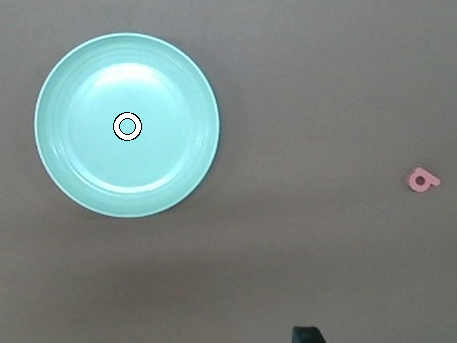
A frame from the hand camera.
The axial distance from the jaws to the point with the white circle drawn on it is 412 mm.
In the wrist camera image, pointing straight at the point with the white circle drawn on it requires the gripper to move up.
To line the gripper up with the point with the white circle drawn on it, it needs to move 40 mm to the left.
